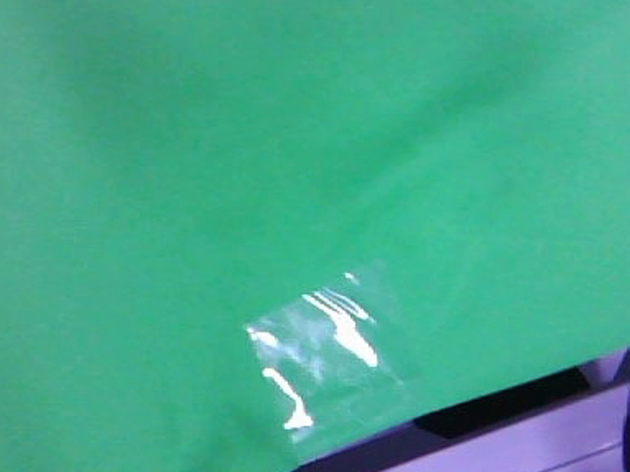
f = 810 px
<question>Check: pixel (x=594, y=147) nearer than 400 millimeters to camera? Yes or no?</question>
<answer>yes</answer>
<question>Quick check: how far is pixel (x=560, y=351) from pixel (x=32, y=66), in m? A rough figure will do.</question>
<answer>0.24 meters</answer>
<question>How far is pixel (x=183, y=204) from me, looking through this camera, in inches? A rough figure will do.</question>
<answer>12 inches</answer>
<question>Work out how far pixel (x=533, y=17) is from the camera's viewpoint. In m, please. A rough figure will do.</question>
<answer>0.31 meters</answer>
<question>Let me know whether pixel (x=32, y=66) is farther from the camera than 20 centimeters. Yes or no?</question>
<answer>yes</answer>
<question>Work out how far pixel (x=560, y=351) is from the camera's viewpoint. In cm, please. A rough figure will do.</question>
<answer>35 centimeters</answer>
